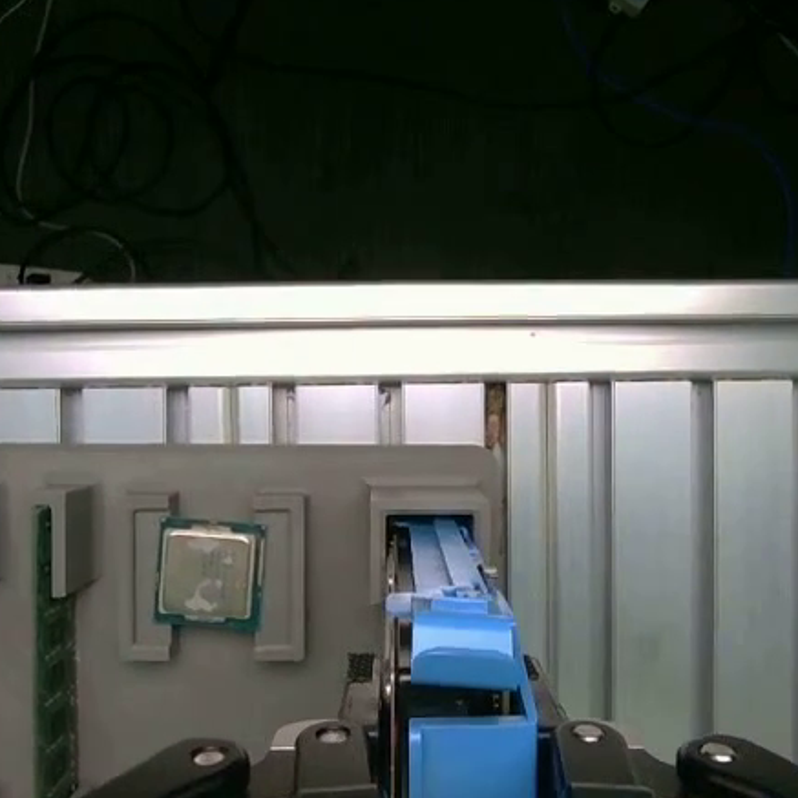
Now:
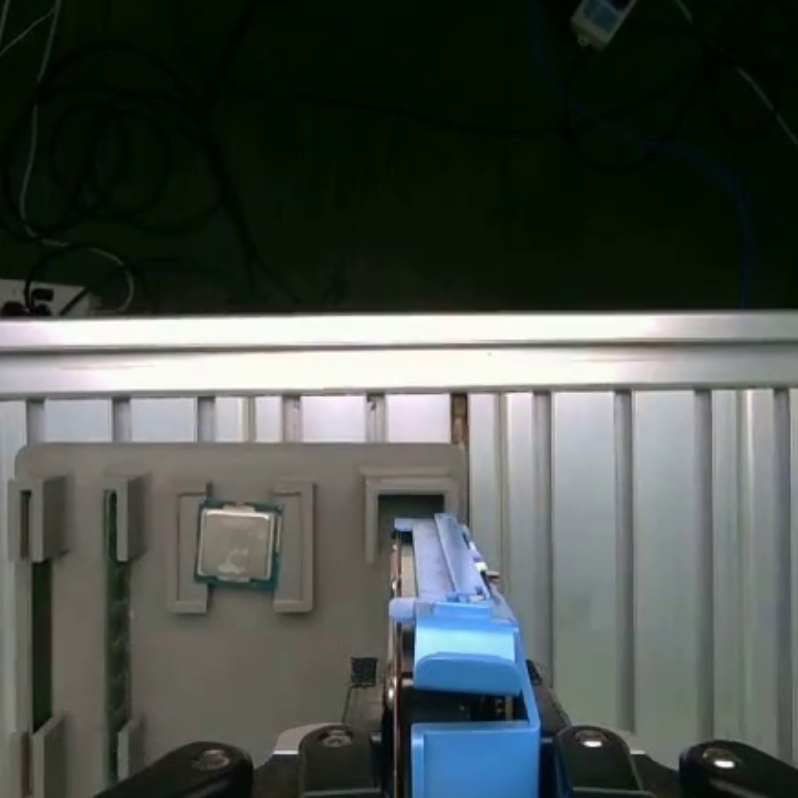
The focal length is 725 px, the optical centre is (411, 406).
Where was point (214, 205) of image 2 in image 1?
[220, 185]
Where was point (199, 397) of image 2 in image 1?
[169, 386]
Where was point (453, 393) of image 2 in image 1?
[488, 383]
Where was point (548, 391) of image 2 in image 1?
[607, 381]
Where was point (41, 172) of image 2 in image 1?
[37, 151]
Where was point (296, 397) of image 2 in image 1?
[290, 386]
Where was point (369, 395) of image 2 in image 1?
[382, 384]
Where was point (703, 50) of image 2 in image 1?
[745, 16]
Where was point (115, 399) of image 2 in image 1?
[65, 388]
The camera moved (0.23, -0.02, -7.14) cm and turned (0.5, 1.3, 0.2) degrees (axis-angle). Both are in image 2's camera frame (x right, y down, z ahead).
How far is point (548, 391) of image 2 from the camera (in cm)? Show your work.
Match in image 1: (607, 381)
Lens distortion: small
Without the rotation = (607, 381) rotated by (-0.5, -1.3, -0.2) degrees = (589, 387)
Shift in x = 589 − 548 = 41 px
Pixels from centre = 589 − 411 = 178 px
Depth = (focal length × move right − pixels from centre × move ahead) ÷ shift = (725 × 0.23 − 178 × (-7.14)) ÷ 41 = (166.75 − (-1270.92)) ÷ 41 = 1437.67 ÷ 41 = 35.1 cm
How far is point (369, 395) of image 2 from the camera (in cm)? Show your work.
Match in image 1: (382, 384)
Lens distortion: small
Without the rotation = (382, 384) rotated by (-0.5, -1.3, -0.2) degrees = (365, 390)
Shift in y = 390 − 395 = -5 px, too small to triangulate
Depth by eye ≈ 34.3 cm
